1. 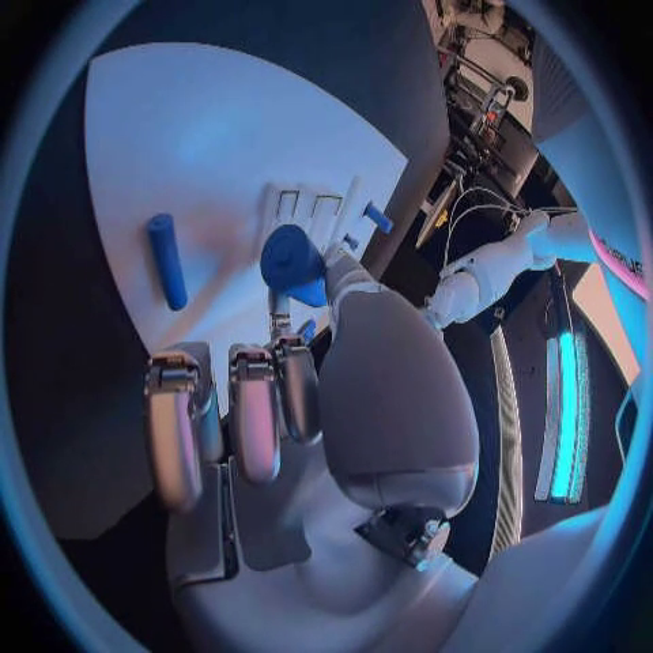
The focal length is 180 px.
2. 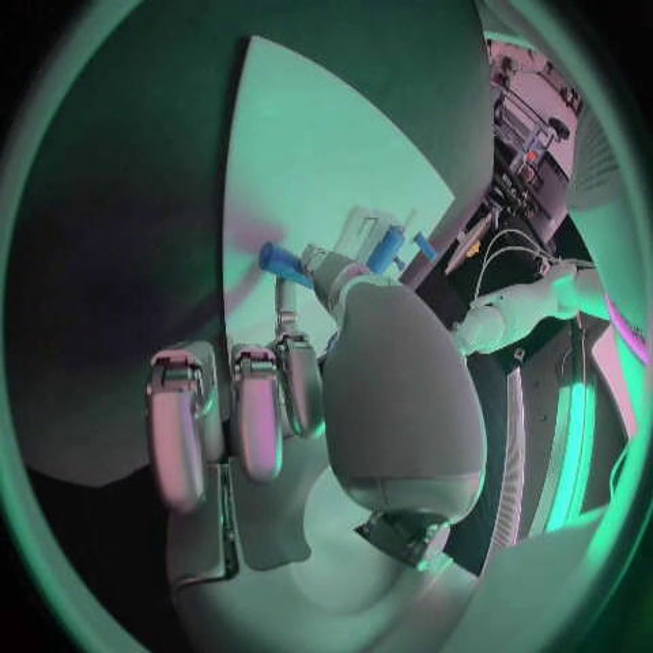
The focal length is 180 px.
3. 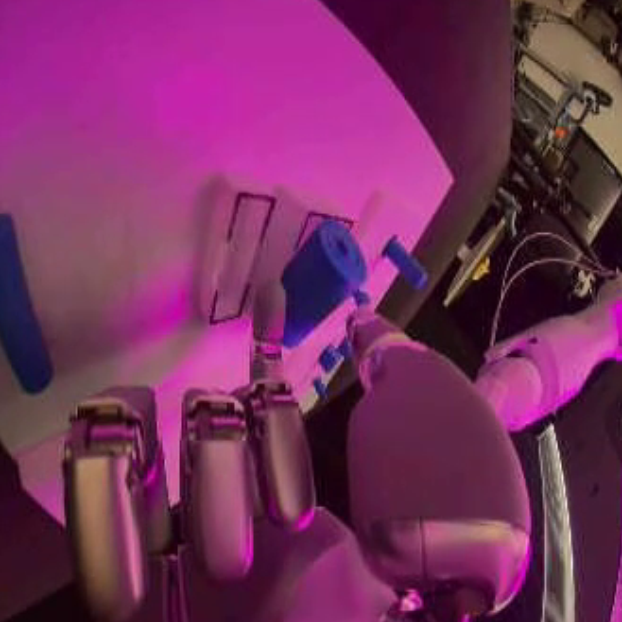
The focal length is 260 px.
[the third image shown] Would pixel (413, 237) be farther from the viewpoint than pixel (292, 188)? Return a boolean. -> True
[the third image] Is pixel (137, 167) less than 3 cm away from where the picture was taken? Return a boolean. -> False
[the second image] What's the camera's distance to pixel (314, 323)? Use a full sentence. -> Pixel (314, 323) appears at a camera distance of 27.2 cm.
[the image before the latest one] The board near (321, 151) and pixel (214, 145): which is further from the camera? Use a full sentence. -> Out of the board near (321, 151) and pixel (214, 145), the one further from the camera is the board near (321, 151).
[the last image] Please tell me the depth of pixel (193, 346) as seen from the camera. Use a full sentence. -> From the lens, pixel (193, 346) is about 13.7 cm away.
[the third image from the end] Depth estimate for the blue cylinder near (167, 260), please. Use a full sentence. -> Relative to the camera, the blue cylinder near (167, 260) sits at a depth of 7.6 cm.
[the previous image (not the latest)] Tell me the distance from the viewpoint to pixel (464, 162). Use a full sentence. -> Pixel (464, 162) is at a depth of 20.0 cm.
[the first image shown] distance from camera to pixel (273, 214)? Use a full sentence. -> Looking through the camera, pixel (273, 214) is about 12.5 cm away.
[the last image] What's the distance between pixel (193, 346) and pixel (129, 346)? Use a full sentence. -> The direct distance between pixel (193, 346) and pixel (129, 346) works out to 4.0 cm.
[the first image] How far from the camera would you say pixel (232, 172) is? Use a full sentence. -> Pixel (232, 172) has a depth from the camera of 9.1 cm.
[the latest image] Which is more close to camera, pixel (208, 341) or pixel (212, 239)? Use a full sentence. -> Between pixel (208, 341) and pixel (212, 239), the one that comes first in depth is pixel (212, 239).
